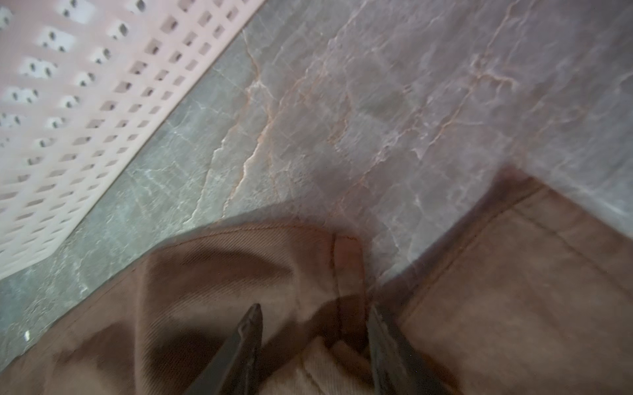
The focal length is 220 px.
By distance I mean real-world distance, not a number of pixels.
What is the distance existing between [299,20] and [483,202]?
130 mm

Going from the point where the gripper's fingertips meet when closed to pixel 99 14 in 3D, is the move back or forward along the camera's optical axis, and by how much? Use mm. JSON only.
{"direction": "back", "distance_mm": 24}

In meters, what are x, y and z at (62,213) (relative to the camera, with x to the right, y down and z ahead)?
(-0.150, 0.012, 0.133)

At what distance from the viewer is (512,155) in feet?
0.332

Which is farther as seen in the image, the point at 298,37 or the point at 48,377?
the point at 48,377

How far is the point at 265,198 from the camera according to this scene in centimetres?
13.1

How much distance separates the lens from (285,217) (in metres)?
0.128

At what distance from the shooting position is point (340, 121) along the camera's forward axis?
119 millimetres

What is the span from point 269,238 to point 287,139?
0.054 m

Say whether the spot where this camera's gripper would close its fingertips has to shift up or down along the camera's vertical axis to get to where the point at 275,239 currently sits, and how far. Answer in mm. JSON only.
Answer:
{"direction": "up", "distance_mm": 26}

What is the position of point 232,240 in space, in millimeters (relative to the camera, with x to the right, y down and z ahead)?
(-47, 27, 130)

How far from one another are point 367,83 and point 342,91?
0.013m

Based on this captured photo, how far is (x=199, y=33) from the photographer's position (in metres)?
0.104

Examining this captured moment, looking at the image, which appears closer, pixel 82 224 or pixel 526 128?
pixel 526 128

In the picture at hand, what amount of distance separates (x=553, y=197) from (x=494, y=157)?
0.092ft

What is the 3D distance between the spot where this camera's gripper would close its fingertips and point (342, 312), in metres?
0.027

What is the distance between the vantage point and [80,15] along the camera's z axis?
0.222 ft

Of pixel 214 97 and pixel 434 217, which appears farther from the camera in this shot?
pixel 214 97

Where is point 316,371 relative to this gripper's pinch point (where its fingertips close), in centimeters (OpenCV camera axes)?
(0.3, 2.5, 0.5)

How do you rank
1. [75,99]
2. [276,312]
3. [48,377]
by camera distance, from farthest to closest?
[48,377]
[276,312]
[75,99]

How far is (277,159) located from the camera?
12.9cm

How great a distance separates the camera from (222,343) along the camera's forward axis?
5.02 inches

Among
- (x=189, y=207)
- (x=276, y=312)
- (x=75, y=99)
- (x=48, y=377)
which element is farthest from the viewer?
(x=48, y=377)

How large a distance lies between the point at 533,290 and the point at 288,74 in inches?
6.11

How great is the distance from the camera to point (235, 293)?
12.3 centimetres

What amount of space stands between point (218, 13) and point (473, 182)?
141mm

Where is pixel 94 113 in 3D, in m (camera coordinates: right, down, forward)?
(-0.095, -0.032, 0.096)
